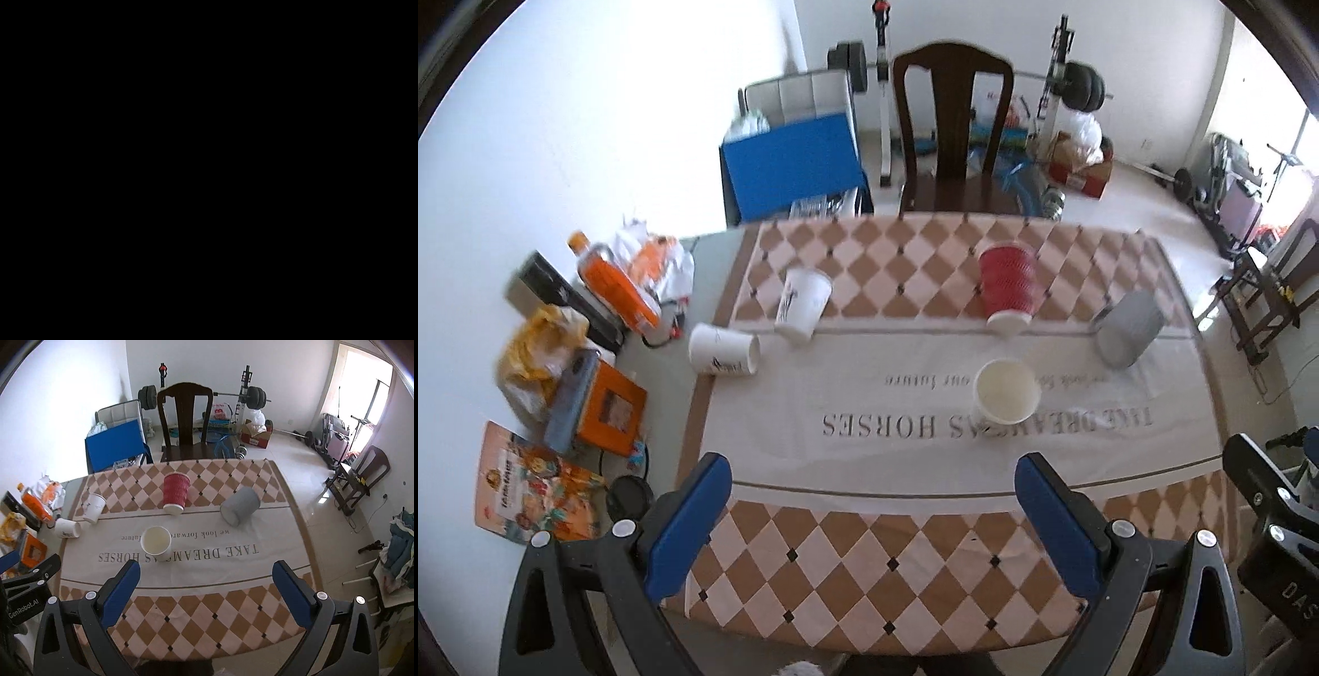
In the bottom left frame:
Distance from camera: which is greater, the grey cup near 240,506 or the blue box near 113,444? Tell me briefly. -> The blue box is further.
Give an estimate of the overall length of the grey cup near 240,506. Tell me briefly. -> Maybe 4.9 in.
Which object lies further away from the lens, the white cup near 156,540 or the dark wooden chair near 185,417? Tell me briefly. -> The dark wooden chair lies farther out.
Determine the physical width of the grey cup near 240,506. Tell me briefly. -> Approximately 3.1 in.
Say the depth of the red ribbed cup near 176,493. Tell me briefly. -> Depth: 17.9 in.
